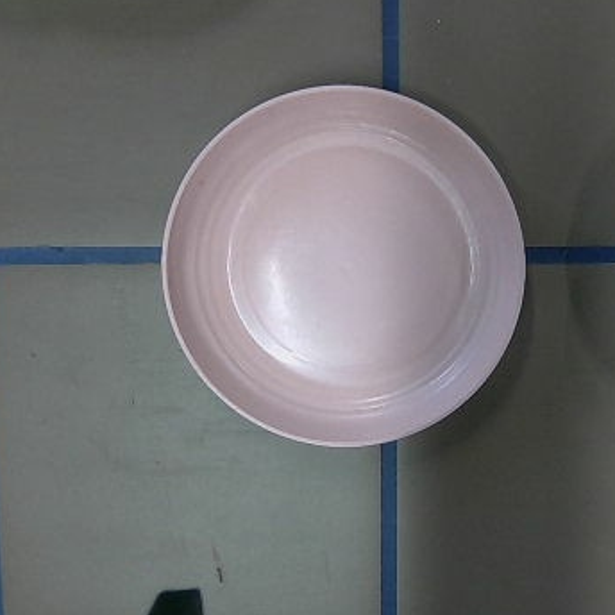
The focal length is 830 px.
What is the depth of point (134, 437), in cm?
49.9
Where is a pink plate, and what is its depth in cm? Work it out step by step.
Location: (344, 258)
Opposite edges: (215, 138), (471, 393)
Span in the image = √((471 − 215)² + (393 − 138)²) = 361 px
True span ≈ 20.2 cm
Depth = focal length × true span / span in the image = 830 × 20.2 / 361 = 46.4 cm
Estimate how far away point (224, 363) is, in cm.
48.3
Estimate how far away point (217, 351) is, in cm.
48.0
